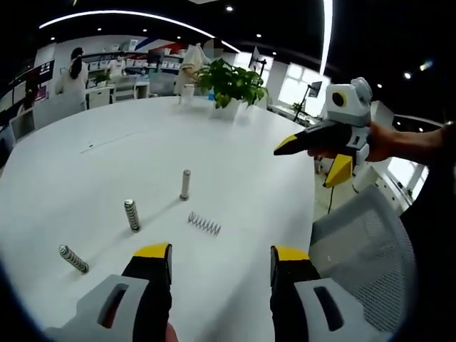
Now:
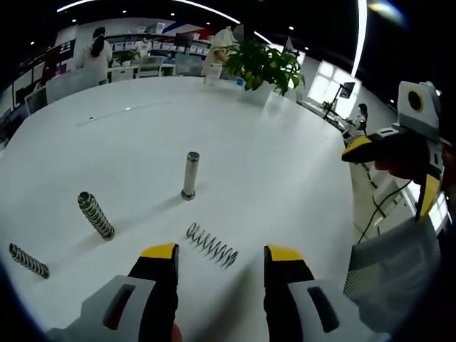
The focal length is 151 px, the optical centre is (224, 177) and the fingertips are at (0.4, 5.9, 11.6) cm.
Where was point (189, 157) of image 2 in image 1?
[185, 173]
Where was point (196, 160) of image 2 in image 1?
[189, 174]
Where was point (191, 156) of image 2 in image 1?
[186, 172]
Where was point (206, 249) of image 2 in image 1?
[201, 227]
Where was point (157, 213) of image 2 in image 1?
[165, 210]
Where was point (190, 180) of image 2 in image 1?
[186, 187]
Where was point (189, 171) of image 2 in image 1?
[185, 182]
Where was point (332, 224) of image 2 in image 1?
[294, 206]
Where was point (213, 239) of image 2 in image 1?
[205, 220]
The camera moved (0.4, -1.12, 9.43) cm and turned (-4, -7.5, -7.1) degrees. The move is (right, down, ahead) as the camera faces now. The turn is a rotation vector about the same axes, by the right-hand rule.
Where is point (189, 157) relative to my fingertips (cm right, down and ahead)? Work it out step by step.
Match in image 1: (185, 173)
Lens distortion: too large to triangulate
Estimated depth ≈ 13.5 cm
Right of the camera = (x - centre x) × depth / focal length = (189 - 224) × 13.5 / 151 = -3.1 cm
Down from the camera = (y - centre y) × depth / focal length = (157 - 177) × 13.5 / 151 = -1.8 cm
From the fingertips = (right, down, depth) - fingertips = (-3.1, -1.8, 13.5) - (0.4, 5.9, 11.6) = (-3.5, -7.7, 1.9) cm
If I closed now, would that point be between the fingertips? no
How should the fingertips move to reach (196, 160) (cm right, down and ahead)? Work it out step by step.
Match in image 1: (189, 174)
Lens distortion: too large to triangulate
Estimated depth ≈ 13.7 cm
Right of the camera = (x - centre x) × depth / focal length = (196 - 224) × 13.7 / 151 = -2.5 cm
Down from the camera = (y - centre y) × depth / focal length = (160 - 177) × 13.7 / 151 = -1.5 cm
From the fingertips = (right, down, depth) - fingertips = (-2.5, -1.5, 13.7) - (0.4, 5.9, 11.6) = (-2.9, -7.4, 2.1) cm
If I closed now, would that point be between the fingertips? no
